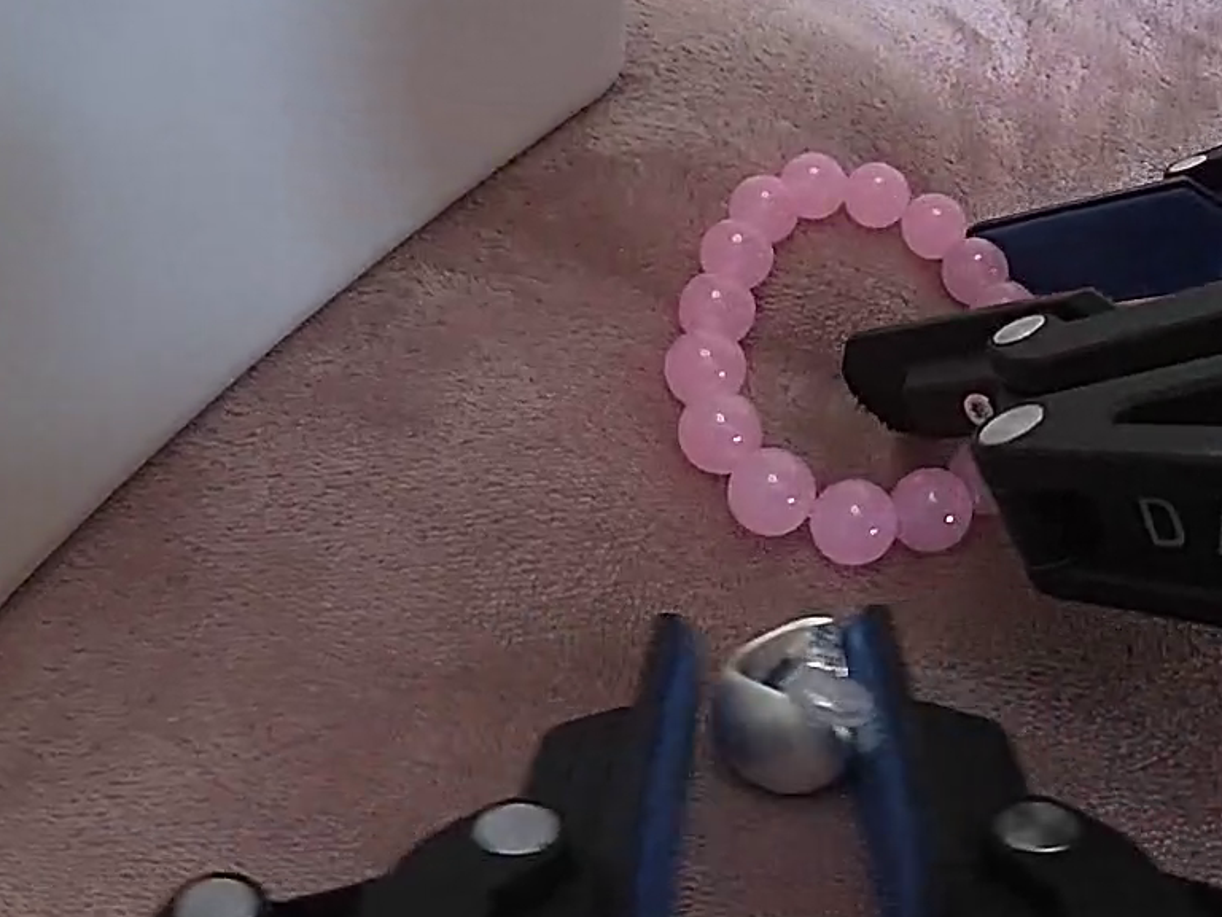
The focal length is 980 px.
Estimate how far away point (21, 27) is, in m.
0.070
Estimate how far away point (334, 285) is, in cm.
14.2
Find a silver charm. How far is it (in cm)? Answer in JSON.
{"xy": [794, 717], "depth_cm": 9.8}
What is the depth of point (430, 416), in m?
0.130
